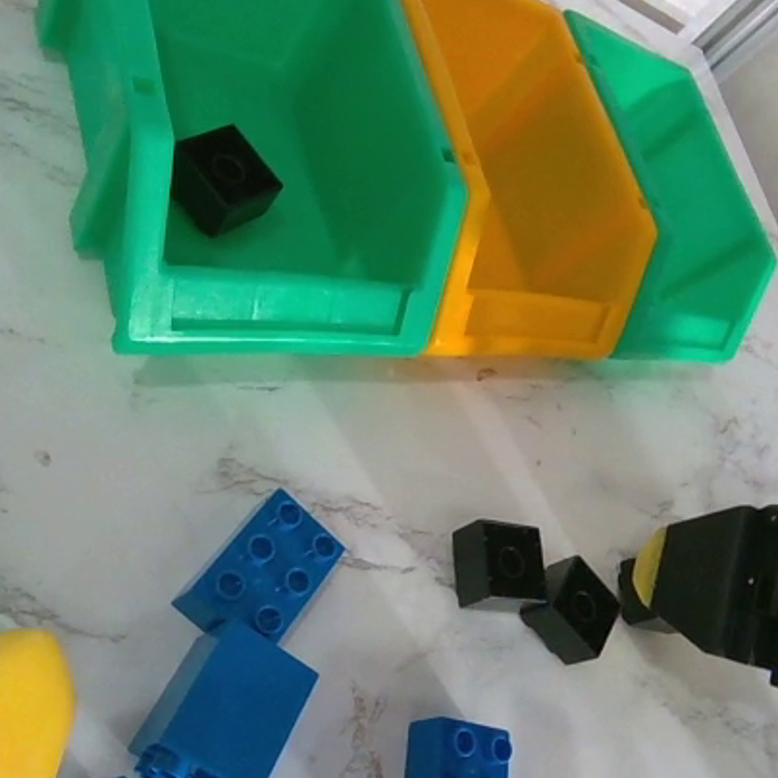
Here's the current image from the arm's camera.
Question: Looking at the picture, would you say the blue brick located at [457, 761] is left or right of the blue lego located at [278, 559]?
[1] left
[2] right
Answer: [2] right

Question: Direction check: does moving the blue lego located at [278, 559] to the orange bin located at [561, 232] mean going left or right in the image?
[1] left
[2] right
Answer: [2] right

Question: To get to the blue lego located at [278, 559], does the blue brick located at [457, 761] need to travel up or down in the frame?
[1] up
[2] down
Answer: [1] up

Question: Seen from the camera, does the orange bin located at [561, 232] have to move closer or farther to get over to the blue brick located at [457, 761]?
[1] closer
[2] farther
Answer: [1] closer

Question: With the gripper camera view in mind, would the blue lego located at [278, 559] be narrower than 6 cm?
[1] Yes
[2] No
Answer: [1] Yes

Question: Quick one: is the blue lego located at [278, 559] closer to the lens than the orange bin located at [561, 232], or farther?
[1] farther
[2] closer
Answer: [2] closer

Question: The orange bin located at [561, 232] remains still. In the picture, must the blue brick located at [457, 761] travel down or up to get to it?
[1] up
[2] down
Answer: [1] up

